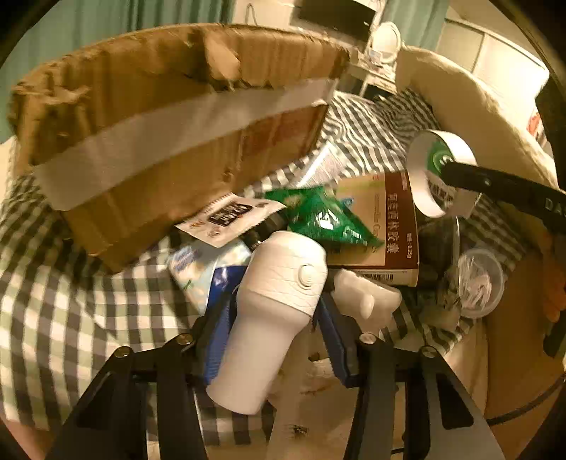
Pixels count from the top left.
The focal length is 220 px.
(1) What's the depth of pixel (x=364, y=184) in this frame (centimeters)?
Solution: roughly 18.1 cm
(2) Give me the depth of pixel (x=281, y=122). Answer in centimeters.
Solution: roughly 15.8 cm
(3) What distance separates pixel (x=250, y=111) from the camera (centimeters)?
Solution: roughly 11.9 cm
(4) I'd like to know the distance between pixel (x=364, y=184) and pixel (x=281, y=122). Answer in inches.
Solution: roughly 3.6 in
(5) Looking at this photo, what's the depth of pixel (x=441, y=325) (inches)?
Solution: roughly 5.3 in
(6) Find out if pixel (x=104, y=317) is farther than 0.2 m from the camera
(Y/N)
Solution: N
